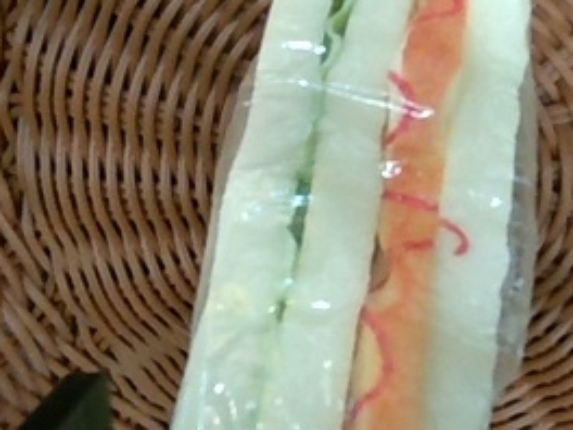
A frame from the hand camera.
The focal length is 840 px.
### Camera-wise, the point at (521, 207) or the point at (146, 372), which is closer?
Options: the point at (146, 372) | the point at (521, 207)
the point at (521, 207)

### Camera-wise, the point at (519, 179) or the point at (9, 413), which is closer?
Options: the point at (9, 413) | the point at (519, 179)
the point at (519, 179)

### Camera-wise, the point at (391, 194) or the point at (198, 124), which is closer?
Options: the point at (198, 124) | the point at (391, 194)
the point at (391, 194)

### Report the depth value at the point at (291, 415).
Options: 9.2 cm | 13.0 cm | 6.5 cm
13.0 cm

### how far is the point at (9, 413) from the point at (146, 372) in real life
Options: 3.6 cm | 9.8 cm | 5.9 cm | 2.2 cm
3.6 cm

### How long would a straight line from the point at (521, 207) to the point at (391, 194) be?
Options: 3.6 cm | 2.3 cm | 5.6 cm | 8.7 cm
2.3 cm

